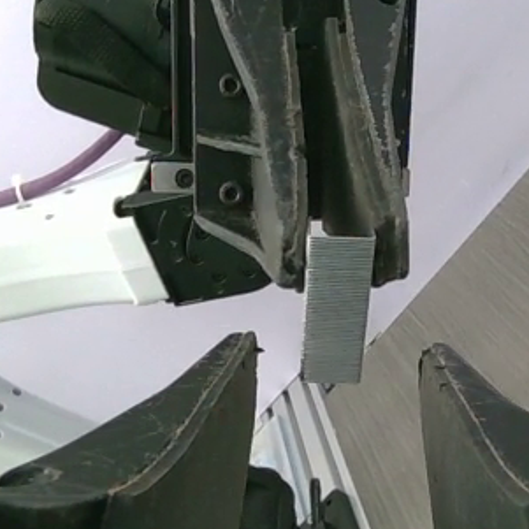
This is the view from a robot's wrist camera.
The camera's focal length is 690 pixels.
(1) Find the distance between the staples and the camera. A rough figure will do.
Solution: 134mm from the camera.
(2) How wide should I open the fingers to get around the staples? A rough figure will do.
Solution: Best guess: 12mm.
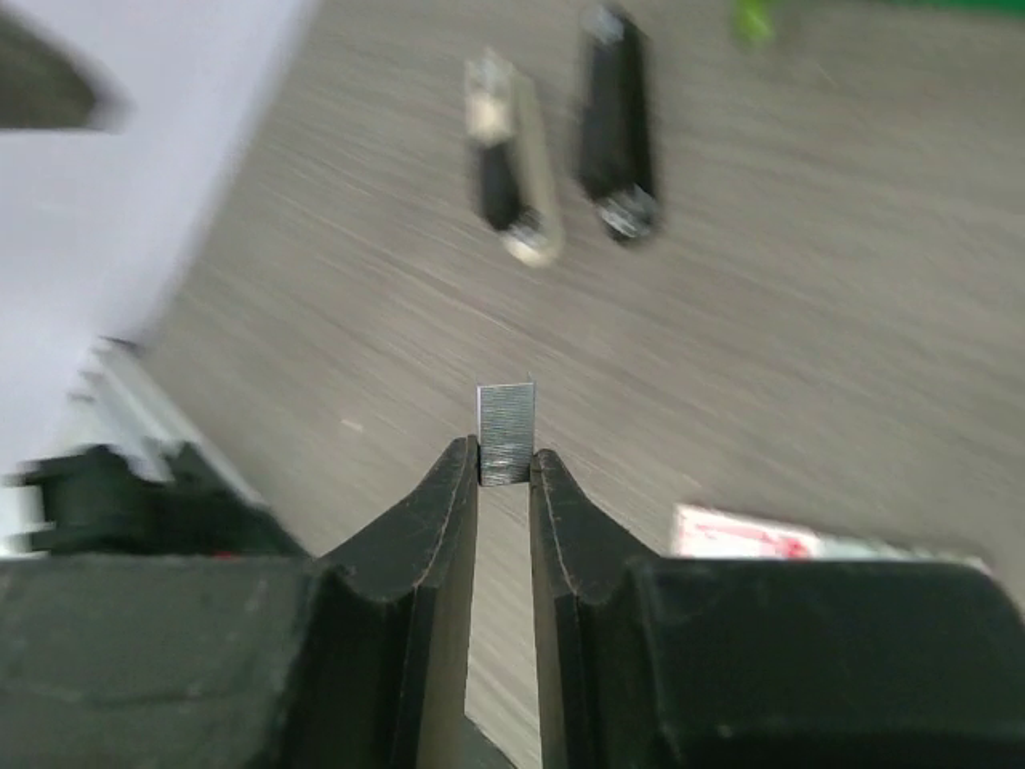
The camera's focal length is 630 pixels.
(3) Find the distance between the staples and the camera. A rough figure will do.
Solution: 140mm from the camera.
